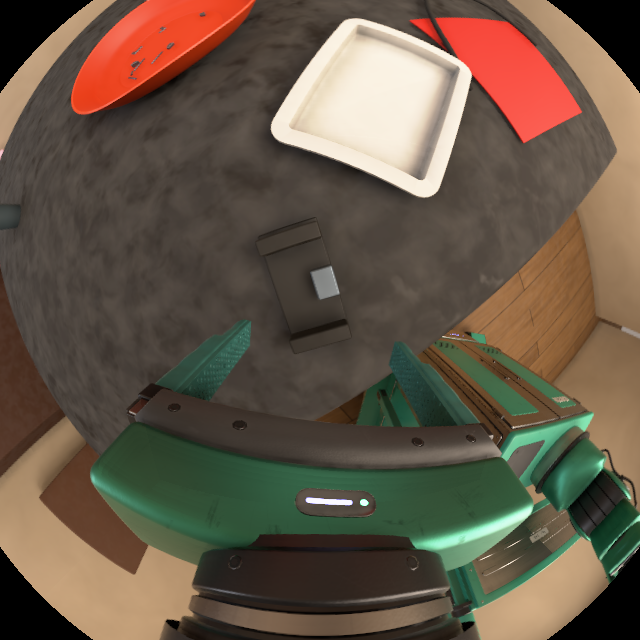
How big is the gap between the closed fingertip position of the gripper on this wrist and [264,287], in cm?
9.1

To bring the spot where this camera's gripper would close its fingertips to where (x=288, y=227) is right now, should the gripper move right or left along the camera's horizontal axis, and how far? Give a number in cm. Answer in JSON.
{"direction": "left", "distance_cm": 3.3}

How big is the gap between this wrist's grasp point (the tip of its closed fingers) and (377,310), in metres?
0.081

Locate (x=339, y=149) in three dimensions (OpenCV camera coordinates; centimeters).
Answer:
(1.8, -16.1, 18.3)

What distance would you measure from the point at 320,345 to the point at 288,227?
12.0cm

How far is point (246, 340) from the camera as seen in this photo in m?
0.193

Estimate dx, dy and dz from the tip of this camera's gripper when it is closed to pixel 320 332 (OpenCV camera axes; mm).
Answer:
(-1, -9, 18)

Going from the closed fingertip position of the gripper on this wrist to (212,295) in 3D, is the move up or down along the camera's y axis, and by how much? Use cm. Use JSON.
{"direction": "up", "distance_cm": 4.9}

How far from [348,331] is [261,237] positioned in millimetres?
127

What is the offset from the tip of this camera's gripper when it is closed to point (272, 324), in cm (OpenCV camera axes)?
(-5.4, -1.6, 4.9)

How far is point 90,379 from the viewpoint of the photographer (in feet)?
0.942

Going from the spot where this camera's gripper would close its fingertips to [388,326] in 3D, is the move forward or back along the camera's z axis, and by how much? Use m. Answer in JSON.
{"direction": "forward", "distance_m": 0.049}

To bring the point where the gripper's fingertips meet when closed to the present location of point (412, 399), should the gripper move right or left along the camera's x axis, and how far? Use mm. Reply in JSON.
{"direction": "right", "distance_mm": 62}

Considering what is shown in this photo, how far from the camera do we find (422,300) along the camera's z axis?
0.248m

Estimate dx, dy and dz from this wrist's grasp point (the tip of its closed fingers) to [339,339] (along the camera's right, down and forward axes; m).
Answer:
(0.017, -0.002, 0.019)

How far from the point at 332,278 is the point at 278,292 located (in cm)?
5.8

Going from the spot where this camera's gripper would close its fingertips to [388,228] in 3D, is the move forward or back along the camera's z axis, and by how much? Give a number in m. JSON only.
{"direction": "forward", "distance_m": 0.020}

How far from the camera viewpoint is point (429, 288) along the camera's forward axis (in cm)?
24.4

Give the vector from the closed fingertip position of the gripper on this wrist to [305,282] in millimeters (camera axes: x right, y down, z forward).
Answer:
(-16, -59, 26)

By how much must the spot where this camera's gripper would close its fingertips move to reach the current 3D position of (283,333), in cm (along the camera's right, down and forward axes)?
(-4.2, -0.6, 5.2)
